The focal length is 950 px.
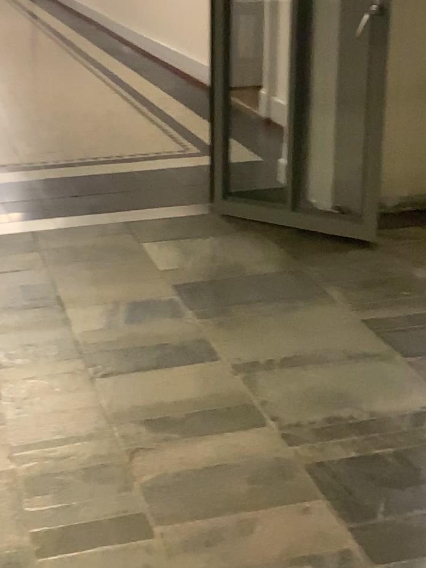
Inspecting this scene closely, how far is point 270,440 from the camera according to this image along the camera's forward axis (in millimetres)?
2817

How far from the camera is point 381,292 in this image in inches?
151

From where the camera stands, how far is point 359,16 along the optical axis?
4413mm

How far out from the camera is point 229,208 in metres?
4.62

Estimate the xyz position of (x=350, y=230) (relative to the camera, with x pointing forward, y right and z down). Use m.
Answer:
(4.45, 0.63, -0.25)

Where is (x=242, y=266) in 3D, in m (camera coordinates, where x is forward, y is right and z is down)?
(4.04, 0.13, -0.08)

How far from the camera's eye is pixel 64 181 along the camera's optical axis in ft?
16.0

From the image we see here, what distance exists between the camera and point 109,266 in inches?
157

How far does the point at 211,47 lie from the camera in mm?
4314

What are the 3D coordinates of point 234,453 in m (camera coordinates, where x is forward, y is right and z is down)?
(2.75, 0.06, 0.47)

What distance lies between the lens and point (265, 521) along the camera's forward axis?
2471 mm

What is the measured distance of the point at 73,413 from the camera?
292 centimetres
